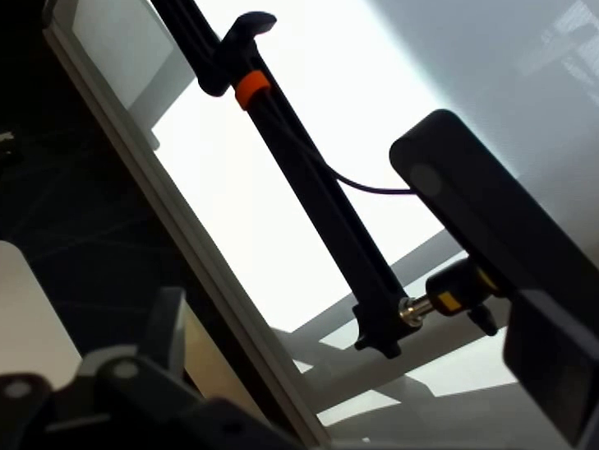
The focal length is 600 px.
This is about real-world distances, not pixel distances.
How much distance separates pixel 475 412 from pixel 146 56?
1005 millimetres

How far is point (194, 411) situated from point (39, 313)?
0.39 meters

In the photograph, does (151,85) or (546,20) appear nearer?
(546,20)

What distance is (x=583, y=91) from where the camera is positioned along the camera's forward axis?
87.1 cm

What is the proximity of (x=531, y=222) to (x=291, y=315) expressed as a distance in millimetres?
1018

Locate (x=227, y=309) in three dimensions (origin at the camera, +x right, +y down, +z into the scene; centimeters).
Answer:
(-17.7, 20.6, 144.5)

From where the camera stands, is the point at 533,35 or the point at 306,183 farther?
the point at 533,35

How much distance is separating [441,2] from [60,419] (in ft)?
3.09

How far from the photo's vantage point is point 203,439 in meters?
0.09

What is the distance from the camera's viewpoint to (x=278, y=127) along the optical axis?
42.5cm

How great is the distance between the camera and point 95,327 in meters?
1.27

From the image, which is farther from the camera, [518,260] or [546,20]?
[546,20]

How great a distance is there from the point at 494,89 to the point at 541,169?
13.6 cm

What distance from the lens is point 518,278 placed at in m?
0.33

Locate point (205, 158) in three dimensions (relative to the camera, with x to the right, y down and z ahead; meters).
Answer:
(-0.214, -0.150, 1.344)

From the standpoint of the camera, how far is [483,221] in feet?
1.08

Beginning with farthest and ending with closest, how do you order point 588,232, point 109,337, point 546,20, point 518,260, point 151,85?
point 151,85
point 109,337
point 588,232
point 546,20
point 518,260

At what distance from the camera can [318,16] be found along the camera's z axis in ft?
3.51

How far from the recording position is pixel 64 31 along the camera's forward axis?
5.052ft

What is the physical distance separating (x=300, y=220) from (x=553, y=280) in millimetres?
896

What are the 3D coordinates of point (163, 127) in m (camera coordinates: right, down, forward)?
(-0.320, -0.229, 1.401)

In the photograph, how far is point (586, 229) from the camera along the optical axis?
0.93 m

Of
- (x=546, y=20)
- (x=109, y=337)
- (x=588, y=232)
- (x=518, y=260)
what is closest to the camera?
(x=518, y=260)
